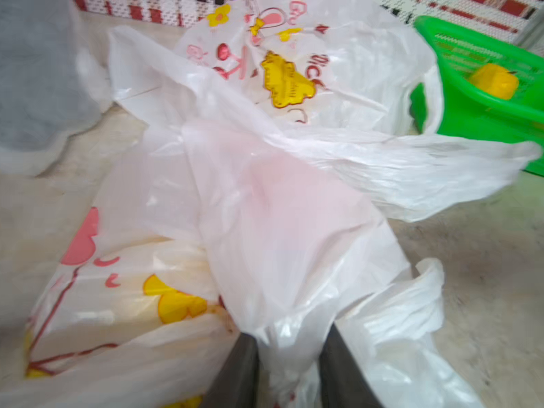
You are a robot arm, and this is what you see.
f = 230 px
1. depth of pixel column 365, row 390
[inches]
Looking through the camera, pixel column 365, row 390 is about 2.4 in away.
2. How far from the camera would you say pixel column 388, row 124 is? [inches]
The photo places pixel column 388, row 124 at a depth of 10.3 in.
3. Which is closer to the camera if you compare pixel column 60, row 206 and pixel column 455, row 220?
Depth-wise, of pixel column 60, row 206 and pixel column 455, row 220, the nearer is pixel column 60, row 206.
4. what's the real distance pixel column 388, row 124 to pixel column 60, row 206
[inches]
A straight line from pixel column 388, row 124 to pixel column 60, row 206 would be 12.9 in long.
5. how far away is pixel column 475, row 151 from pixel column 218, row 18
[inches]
The segment joining pixel column 218, row 18 and pixel column 475, row 151 has a length of 13.4 in.
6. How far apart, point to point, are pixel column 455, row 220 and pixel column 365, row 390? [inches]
A straight line from pixel column 455, row 220 to pixel column 365, row 390 would be 11.8 in long.
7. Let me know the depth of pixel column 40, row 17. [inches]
Pixel column 40, row 17 lies at roughly 7.2 in from the camera.
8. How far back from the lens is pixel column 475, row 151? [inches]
Pixel column 475, row 151 lies at roughly 6.6 in from the camera.
